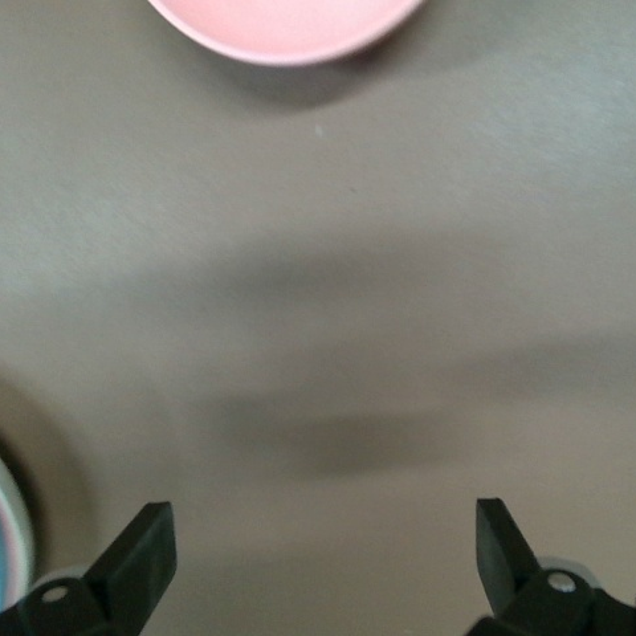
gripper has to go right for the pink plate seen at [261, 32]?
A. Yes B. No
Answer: B.
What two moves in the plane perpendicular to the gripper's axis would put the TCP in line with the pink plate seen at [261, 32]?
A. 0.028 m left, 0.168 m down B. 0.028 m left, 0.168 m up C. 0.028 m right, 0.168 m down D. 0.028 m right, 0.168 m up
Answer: B.
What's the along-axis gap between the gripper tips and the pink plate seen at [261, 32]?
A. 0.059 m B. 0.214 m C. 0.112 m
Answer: A.
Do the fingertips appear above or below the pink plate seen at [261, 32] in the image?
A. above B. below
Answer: B.
